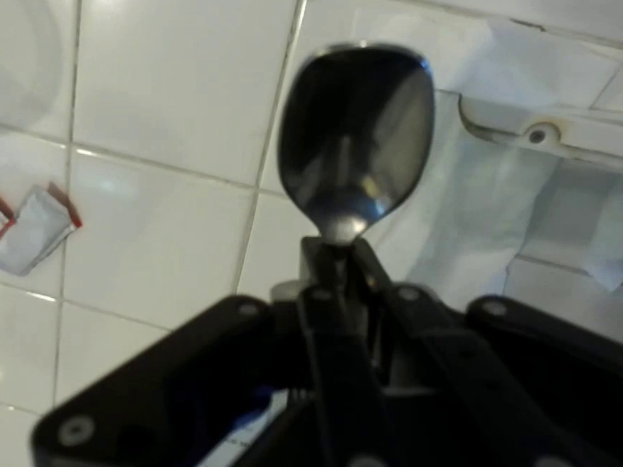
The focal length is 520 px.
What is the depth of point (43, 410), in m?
0.396
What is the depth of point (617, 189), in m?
0.251
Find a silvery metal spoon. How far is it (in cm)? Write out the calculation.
Pixel: (355, 136)
Edge pixels: (356, 45), (356, 238)
Span in the image = 238 − 45 = 193 px
Actual span ≈ 5.8 cm
Distance from the camera = focal length × actual span ÷ span in the image = 520 × 5.8 ÷ 193 = 15.6 cm
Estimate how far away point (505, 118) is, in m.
0.231
